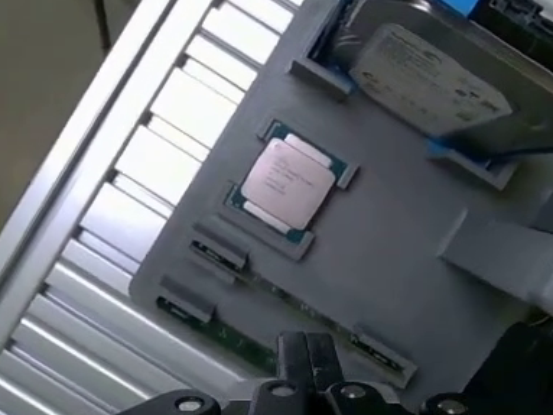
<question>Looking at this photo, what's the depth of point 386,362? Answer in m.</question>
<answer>around 0.314 m</answer>
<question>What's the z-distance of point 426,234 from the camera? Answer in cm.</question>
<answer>around 33.1 cm</answer>
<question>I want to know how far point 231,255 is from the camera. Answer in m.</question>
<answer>around 0.306 m</answer>
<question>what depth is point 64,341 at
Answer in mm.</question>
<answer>around 340 mm</answer>
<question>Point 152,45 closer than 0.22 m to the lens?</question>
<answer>no</answer>
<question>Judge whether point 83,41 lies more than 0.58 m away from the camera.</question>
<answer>yes</answer>
